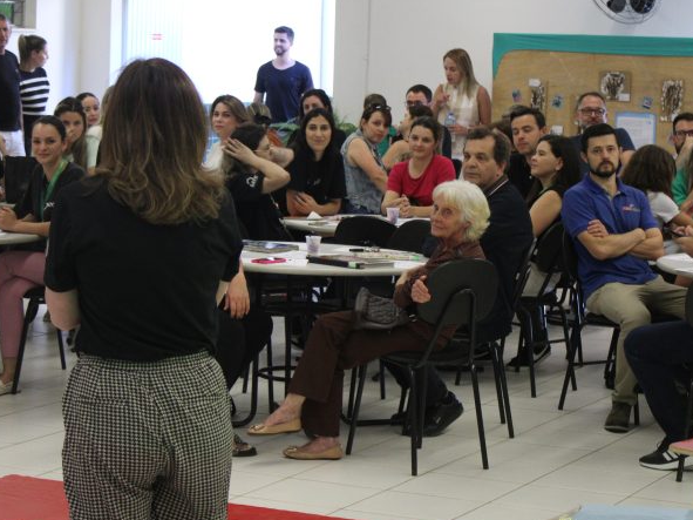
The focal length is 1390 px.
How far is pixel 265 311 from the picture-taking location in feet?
20.8

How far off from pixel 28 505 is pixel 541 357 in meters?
3.72

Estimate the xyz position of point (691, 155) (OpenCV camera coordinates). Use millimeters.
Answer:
(1993, -604, 8065)

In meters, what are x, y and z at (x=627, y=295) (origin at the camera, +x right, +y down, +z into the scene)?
(1.26, 0.16, 6.27)

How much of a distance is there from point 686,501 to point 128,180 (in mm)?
3161

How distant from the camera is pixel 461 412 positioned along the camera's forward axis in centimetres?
625

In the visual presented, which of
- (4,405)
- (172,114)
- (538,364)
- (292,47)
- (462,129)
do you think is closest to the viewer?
(172,114)

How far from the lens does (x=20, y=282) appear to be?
6.74 metres

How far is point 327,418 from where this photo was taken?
18.3ft

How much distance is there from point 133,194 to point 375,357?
304 centimetres

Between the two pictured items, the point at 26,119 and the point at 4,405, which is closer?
the point at 4,405

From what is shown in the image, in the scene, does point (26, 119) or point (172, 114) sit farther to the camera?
point (26, 119)

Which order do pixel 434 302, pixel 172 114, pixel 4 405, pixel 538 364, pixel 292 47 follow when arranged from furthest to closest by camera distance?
pixel 292 47 > pixel 538 364 > pixel 4 405 > pixel 434 302 > pixel 172 114

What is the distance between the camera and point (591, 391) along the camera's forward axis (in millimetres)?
7130

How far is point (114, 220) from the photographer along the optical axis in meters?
2.64

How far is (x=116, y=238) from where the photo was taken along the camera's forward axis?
2.65 metres

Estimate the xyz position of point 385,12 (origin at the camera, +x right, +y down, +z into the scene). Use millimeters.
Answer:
(347, -2220, 12458)

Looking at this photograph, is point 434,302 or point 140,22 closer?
point 434,302

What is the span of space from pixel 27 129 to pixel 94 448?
9.61 meters

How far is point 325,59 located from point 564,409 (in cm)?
672

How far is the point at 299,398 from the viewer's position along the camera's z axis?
5.88 meters

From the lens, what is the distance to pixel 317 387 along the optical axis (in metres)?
5.58

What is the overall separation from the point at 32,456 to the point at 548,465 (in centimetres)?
206
